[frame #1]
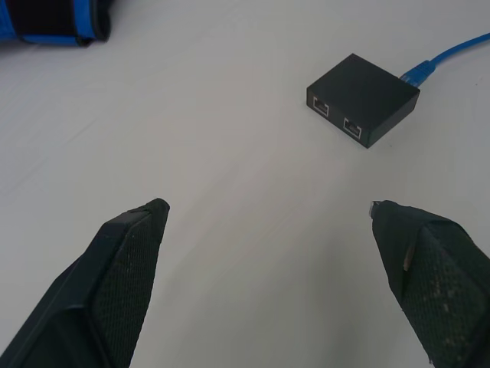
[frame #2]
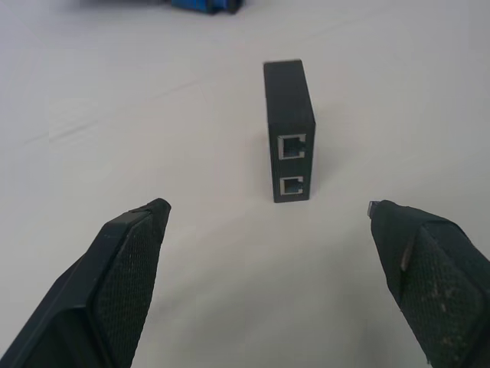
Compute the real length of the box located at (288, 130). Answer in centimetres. 7.4 cm
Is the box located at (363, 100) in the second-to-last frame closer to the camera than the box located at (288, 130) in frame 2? No
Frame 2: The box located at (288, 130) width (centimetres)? 2.0 cm
